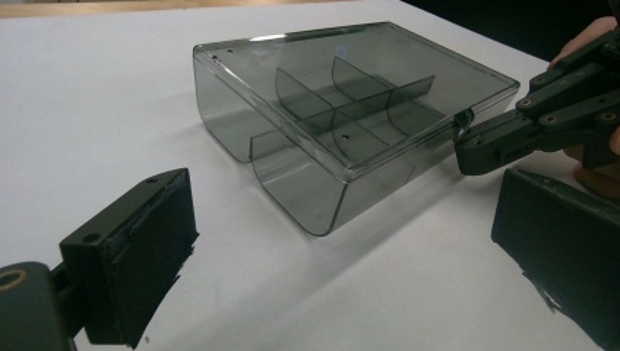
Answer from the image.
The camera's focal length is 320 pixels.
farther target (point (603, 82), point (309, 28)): point (309, 28)
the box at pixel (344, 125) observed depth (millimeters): 210
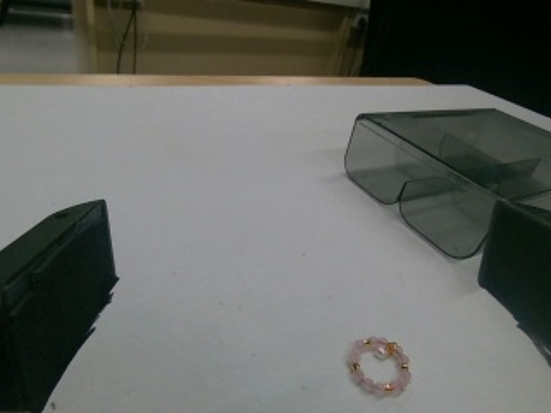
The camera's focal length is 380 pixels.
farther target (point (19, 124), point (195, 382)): point (19, 124)
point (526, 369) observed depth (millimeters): 178
